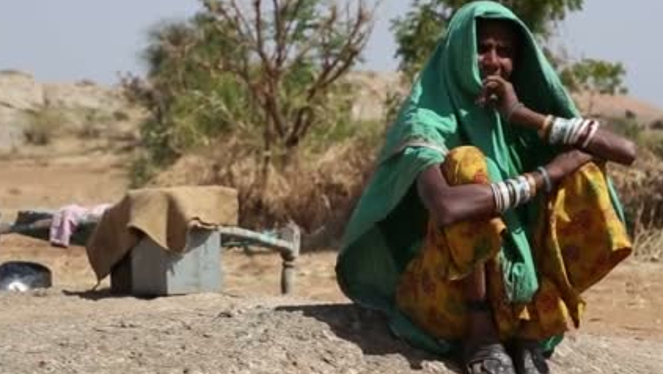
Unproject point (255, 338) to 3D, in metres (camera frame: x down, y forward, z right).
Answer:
(0.47, 4.57, -0.24)

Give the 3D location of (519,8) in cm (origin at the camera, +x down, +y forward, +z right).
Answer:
(-190, 1568, 200)

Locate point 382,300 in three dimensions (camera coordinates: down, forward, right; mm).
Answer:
(372, 4804, 167)

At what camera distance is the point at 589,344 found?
17.4ft

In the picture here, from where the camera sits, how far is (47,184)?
29065 millimetres

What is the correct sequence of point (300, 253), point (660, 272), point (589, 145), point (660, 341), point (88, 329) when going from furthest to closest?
point (300, 253)
point (660, 272)
point (660, 341)
point (88, 329)
point (589, 145)

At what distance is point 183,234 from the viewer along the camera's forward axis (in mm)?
8393

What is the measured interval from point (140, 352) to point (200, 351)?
0.18 meters

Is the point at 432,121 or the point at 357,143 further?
the point at 357,143

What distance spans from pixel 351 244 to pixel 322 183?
30.8 feet

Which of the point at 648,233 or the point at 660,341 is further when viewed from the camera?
the point at 648,233

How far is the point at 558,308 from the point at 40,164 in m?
31.8

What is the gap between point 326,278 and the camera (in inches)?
448

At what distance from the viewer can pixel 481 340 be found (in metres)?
4.46

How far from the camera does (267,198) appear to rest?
13893mm

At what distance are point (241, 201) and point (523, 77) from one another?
371 inches

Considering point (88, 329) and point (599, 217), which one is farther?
point (88, 329)

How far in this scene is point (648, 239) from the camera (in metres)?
12.3

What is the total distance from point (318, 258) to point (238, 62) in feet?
12.4

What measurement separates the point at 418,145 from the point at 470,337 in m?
0.62

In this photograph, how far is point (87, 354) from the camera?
14.3ft

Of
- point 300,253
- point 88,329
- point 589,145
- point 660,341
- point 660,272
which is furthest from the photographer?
point 300,253

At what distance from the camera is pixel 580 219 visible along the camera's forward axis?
4.36 m
